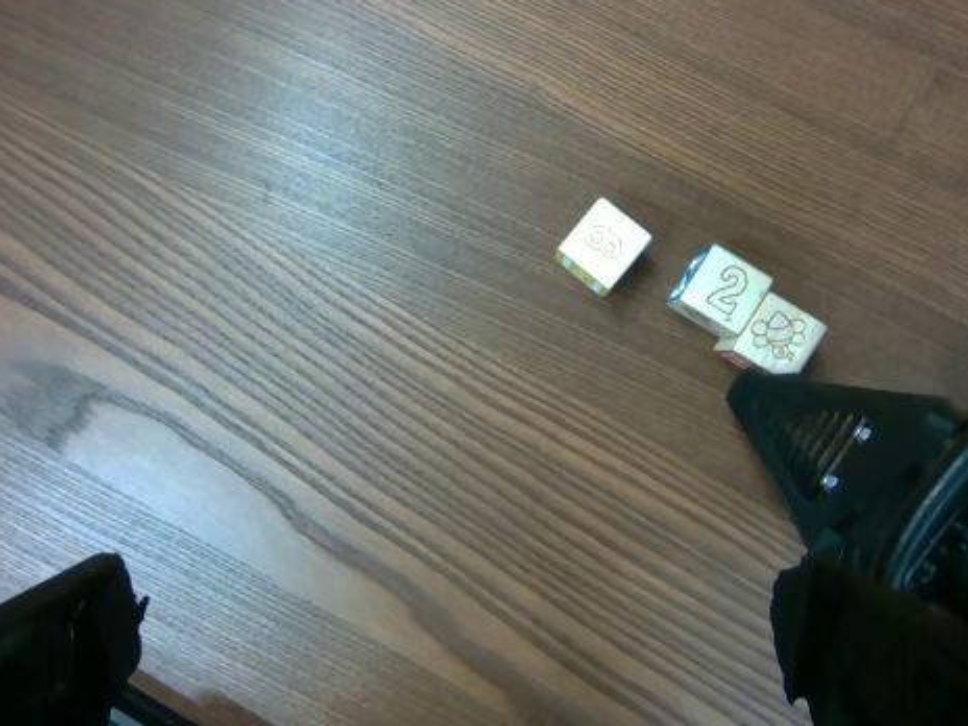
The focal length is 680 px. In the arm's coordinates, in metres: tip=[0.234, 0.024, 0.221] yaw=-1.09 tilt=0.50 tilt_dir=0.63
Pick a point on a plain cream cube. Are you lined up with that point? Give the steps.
Plain cream cube: pixel (722, 288)
Spot straight below the gripper: (502, 442)
Error right in the image ≈ 0.096 m
Error up in the image ≈ 0.071 m
Image right, in the arm's axes = (cos(yaw), sin(yaw)) = (cos(-1.09), sin(-1.09)) = (0.462, -0.887)
Image up, in the arm's axes = (-sin(yaw), cos(yaw)) = (0.887, 0.462)
Move = error right * image right + error up * image up = 0.096 * (0.462, -0.887) + 0.071 * (0.887, 0.462) = (0.107, -0.052) m
Target = tip + move = (0.234, 0.024) + (0.107, -0.052) = (0.341, -0.028) m
Distance to move = sqrt(0.107^2 + (-0.052)^2) = 0.119 m
Lined up (within 0.02 m)? 0.119 >= 0.02, so no
